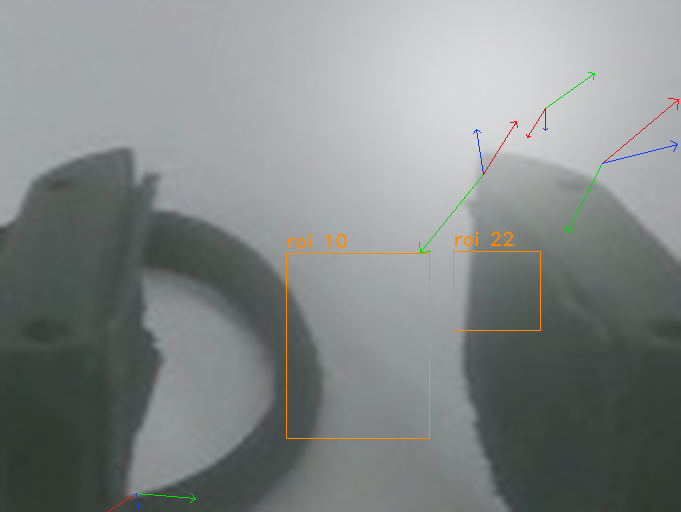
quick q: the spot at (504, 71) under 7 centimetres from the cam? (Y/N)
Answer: N.
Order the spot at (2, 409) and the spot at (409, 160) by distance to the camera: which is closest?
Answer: The spot at (2, 409).
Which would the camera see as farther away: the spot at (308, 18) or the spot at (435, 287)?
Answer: The spot at (308, 18).
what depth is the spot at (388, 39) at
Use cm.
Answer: 16.0 centimetres.
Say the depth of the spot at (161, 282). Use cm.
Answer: 13.8 centimetres.
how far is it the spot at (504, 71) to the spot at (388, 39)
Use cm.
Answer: 1.7 centimetres.
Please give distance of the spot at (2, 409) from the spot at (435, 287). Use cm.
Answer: 7.5 centimetres.
